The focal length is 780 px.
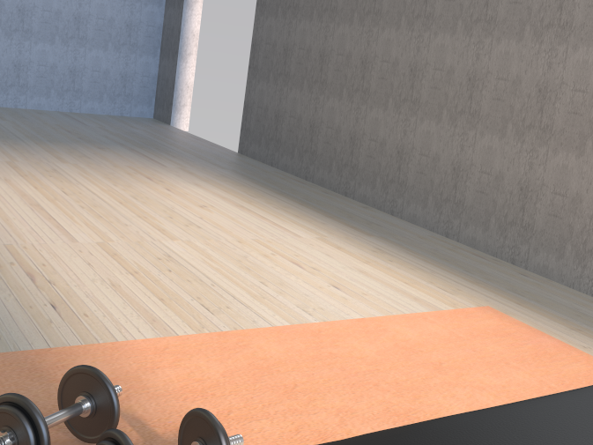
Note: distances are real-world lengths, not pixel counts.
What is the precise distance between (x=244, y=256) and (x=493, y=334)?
3.75 ft

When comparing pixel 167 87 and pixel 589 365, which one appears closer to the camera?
pixel 589 365

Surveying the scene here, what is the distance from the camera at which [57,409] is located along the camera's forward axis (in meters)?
1.92

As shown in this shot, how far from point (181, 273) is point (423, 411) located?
127 cm

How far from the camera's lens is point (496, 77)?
13.2 feet

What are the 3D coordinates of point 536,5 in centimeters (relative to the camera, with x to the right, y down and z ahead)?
(119, -108, 379)

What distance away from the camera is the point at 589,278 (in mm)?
3552

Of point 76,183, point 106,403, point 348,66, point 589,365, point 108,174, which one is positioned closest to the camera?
point 106,403

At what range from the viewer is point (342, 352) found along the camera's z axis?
2.50 metres

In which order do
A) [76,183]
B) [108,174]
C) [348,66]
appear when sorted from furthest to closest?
1. [348,66]
2. [108,174]
3. [76,183]

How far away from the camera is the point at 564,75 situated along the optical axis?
365 centimetres

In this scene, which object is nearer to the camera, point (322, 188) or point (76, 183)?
point (76, 183)

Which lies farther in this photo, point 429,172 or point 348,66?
point 348,66

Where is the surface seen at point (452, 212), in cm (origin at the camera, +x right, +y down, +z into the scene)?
(87, -5, 432)

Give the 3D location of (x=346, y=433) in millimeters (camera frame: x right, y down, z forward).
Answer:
(127, 528, 1980)

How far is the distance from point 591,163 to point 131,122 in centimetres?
495

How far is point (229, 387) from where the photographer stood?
216 cm

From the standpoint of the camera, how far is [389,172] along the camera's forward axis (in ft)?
15.7

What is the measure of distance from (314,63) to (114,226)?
2356 mm

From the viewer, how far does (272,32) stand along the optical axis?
5968 millimetres

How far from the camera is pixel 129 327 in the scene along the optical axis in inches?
97.9

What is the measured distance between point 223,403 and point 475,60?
2.74 metres

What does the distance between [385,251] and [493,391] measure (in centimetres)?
156
